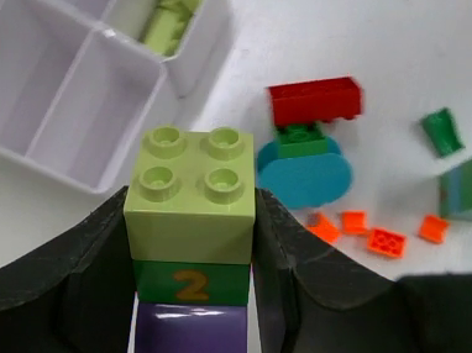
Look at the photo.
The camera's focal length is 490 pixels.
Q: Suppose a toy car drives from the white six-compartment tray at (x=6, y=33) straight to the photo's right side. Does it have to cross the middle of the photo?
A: yes
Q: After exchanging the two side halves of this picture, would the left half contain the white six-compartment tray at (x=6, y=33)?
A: no
